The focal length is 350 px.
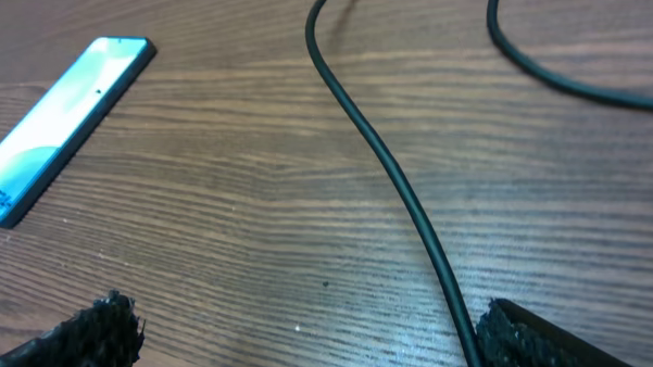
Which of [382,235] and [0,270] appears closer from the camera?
[382,235]

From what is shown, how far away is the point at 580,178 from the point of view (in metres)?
0.126

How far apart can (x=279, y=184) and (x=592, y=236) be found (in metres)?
0.119

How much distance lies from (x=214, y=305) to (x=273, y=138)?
0.276 ft

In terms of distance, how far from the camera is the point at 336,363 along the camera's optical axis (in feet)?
0.388

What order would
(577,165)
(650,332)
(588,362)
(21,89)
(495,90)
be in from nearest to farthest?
(588,362)
(650,332)
(577,165)
(495,90)
(21,89)

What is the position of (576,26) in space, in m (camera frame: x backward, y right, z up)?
(-0.159, 0.111, 0.070)

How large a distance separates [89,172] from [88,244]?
0.055 meters

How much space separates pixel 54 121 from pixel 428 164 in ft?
0.832

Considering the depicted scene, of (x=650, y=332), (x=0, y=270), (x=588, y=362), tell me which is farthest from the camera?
(x=0, y=270)

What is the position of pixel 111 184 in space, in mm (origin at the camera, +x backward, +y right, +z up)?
(-200, -125, 0)

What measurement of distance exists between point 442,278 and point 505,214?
3.5 centimetres

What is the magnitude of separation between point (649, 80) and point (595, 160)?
0.041 meters

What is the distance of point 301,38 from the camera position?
21.5 centimetres

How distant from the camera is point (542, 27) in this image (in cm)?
16.4

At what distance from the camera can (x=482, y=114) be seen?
0.494 ft

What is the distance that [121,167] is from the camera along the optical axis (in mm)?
205

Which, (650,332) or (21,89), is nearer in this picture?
(650,332)

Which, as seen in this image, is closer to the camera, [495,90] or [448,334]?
[448,334]

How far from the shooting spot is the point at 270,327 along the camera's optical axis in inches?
5.15

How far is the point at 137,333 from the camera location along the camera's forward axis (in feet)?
0.300

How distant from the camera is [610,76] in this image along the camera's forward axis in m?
0.142

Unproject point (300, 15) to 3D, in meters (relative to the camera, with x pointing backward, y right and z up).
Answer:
(-0.228, -0.017, 0.109)
